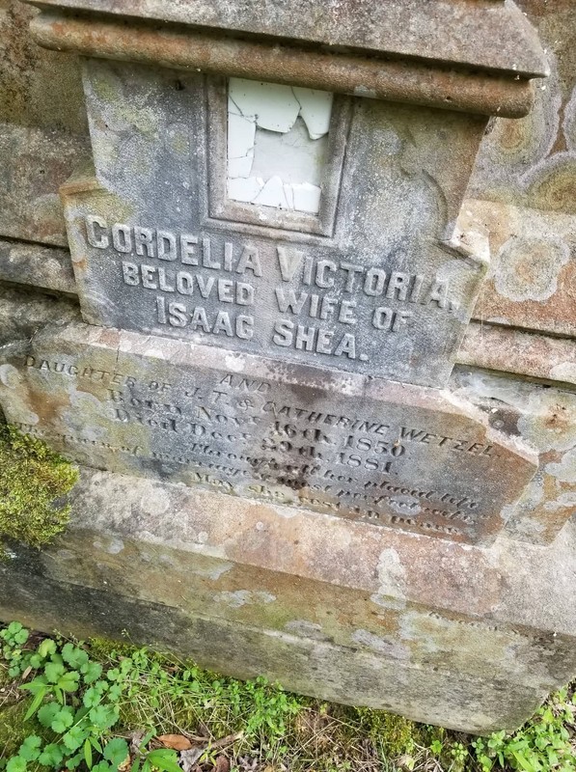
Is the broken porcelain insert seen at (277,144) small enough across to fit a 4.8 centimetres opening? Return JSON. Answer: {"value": false}
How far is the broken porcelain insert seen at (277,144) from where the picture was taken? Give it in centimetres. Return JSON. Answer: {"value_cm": 87.8}
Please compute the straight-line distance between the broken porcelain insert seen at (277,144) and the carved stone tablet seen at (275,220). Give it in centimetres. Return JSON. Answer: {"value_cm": 9.1}
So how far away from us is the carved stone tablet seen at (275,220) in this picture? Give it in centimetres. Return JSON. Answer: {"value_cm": 92.5}
